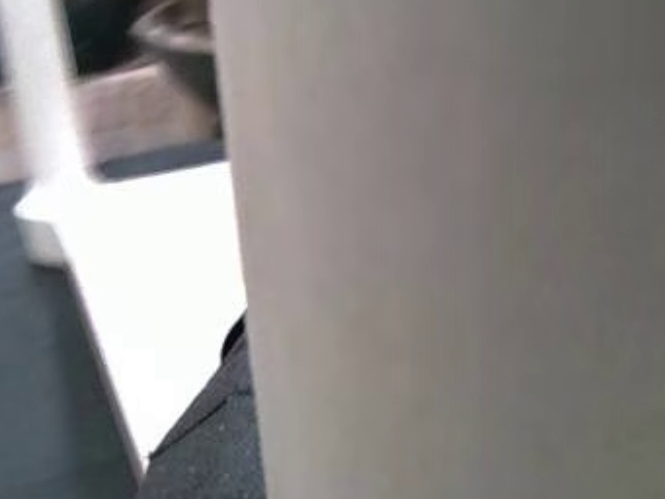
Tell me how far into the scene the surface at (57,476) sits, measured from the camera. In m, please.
0.326
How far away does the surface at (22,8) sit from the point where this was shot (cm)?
40.1
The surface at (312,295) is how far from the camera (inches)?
2.2
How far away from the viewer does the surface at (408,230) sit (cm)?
5.0
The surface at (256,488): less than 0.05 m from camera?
no
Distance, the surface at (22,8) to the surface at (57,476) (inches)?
9.0
